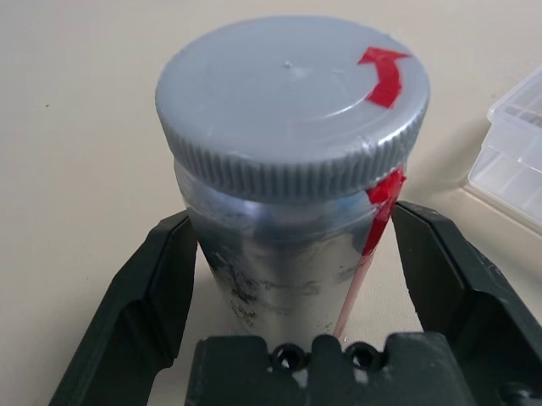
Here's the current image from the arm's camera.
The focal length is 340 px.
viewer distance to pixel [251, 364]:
0.059 m
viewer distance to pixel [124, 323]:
0.075 m
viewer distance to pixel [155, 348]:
0.085 m
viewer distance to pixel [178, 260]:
0.098 m
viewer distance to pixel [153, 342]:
0.084 m
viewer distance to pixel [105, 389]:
0.065 m
